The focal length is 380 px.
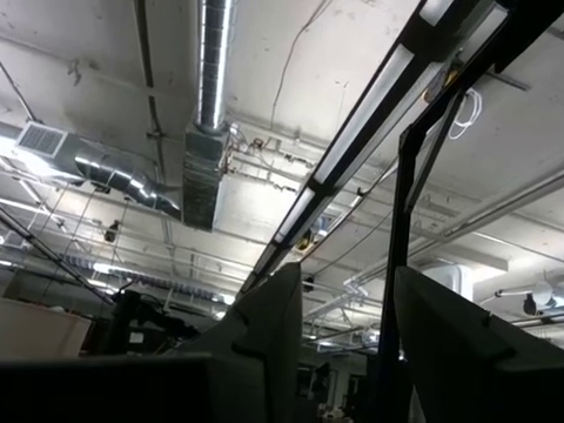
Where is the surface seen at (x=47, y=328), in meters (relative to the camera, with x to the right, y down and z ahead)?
(-0.308, 0.155, 0.528)

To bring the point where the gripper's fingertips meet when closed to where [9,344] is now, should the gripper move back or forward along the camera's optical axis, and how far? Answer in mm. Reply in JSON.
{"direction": "forward", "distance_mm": 397}

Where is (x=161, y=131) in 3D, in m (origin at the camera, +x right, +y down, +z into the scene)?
(-0.958, -0.646, 3.167)

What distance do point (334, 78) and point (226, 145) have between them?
934mm

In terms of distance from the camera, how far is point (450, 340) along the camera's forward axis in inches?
2.72

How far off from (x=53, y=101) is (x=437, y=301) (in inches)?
144.93

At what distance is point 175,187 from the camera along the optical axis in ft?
12.669

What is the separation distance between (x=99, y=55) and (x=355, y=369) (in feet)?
14.535

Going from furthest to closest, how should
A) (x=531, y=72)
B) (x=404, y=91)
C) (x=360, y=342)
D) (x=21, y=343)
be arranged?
(x=360, y=342), (x=531, y=72), (x=404, y=91), (x=21, y=343)

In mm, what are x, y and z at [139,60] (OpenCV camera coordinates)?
(-927, -989, 2589)

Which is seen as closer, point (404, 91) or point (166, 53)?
point (404, 91)

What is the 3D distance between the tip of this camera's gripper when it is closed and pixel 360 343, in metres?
5.269

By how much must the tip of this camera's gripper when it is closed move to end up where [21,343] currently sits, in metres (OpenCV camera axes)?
(-0.349, 0.148, 0.403)

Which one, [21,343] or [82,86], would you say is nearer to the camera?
[21,343]

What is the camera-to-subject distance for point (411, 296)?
0.288ft

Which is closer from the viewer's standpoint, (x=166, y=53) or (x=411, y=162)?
(x=411, y=162)

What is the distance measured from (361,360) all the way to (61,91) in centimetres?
443.8

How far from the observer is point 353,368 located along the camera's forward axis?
491.7 centimetres

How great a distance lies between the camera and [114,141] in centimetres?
342.5

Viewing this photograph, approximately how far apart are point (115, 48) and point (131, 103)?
0.482 metres

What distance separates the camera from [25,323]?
0.517 meters

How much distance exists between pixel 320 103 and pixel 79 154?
2.077 metres

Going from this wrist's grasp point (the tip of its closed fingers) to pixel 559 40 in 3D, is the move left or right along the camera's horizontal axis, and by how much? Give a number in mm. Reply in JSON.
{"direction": "right", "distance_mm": 1325}

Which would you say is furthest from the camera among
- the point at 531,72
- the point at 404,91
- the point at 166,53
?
the point at 166,53

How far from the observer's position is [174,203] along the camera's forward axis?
3801 millimetres

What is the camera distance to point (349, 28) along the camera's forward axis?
200.2 cm

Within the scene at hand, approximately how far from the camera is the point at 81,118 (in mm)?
3257
